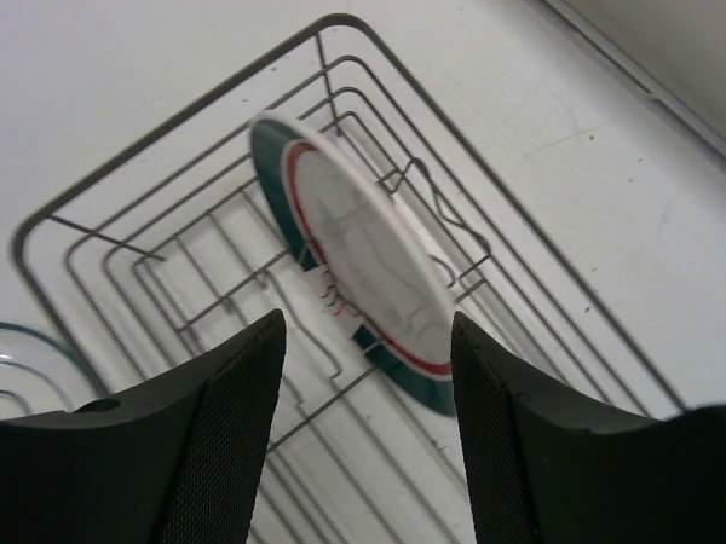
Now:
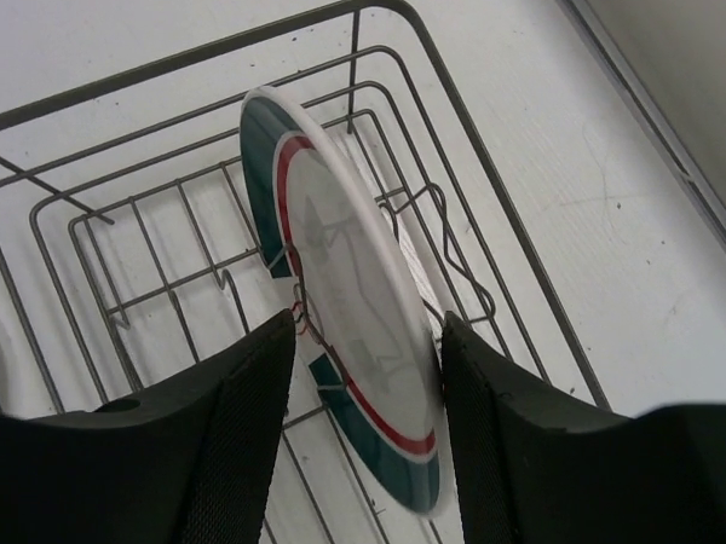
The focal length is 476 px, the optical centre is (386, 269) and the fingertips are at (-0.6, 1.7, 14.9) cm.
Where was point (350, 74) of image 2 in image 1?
[326, 86]
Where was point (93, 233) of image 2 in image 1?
[152, 271]
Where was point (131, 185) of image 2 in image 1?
[172, 224]
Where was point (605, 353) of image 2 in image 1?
[609, 271]
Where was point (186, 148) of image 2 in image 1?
[208, 181]
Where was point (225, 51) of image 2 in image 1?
[219, 96]
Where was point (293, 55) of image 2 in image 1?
[275, 82]
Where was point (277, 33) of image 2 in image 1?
[258, 69]
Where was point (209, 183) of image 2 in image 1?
[233, 207]
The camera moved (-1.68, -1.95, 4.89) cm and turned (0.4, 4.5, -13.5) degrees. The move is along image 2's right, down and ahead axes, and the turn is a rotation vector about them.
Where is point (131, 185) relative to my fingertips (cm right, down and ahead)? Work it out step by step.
Same point in image 1: (172, 224)
Lens distortion: small
Without the rotation = (172, 224) rotated by (-0.4, -4.5, 13.5) degrees = (143, 171)
Shift in y = 171 - 185 = -14 px
Pixels from centre = 171 - 269 = -98 px
Depth = (focal length * move down - pixels from centre * move ahead) / shift = (476 * (-1.95) - (-98) * 4.89) / (-14) = (-928.2 - (-479.22)) / (-14) = -448.98 / (-14) = 32.1 cm
Right of the camera ≈ -17.4 cm
Down from the camera ≈ -5.7 cm
Offset = (right, down, depth) - fingertips = (-17.4, -5.7, 32.1) - (-0.6, 1.7, 14.9) = (-16.8, -7.4, 17.2) cm
Would closing now pinch that exact spot? no
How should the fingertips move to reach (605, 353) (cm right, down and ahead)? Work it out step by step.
Same point in image 1: (609, 271)
Lens distortion: small
Without the rotation = (609, 271) rotated by (-0.4, -4.5, 13.5) degrees = (559, 320)
Shift in x = 559 - 605 = -46 px
Pixels from centre = 559 - 386 = 173 px
Depth = (focal length * move right - pixels from centre * move ahead) / shift = (476 * (-1.68) - 173 * 4.89) / (-46) = (-799.68 - 845.97) / (-46) = -1645.65 / (-46) = 35.8 cm
Right of the camera ≈ 16.7 cm
Down from the camera ≈ 6.4 cm
Offset = (right, down, depth) - fingertips = (16.7, 6.4, 35.8) - (-0.6, 1.7, 14.9) = (17.3, 4.7, 20.9) cm
Would closing now pinch that exact spot? no
